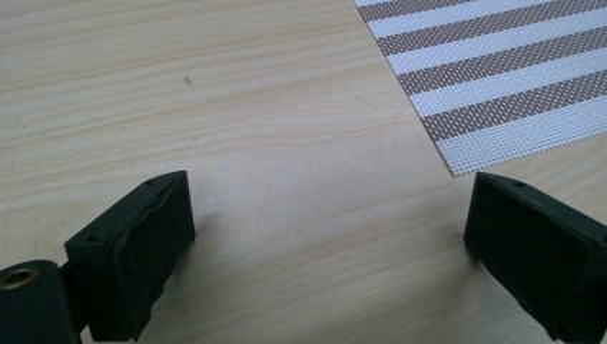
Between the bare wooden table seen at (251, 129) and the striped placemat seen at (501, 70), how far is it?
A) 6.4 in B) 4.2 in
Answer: B) 4.2 in
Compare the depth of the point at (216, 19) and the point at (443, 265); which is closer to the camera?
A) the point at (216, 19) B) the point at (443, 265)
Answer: B) the point at (443, 265)
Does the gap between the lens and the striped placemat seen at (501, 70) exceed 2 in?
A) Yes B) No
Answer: A) Yes
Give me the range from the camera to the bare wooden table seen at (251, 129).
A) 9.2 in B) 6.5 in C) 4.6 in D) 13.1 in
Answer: C) 4.6 in
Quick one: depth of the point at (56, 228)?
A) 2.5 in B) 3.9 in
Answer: B) 3.9 in
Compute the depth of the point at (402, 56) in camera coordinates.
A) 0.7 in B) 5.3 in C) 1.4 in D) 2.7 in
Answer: B) 5.3 in
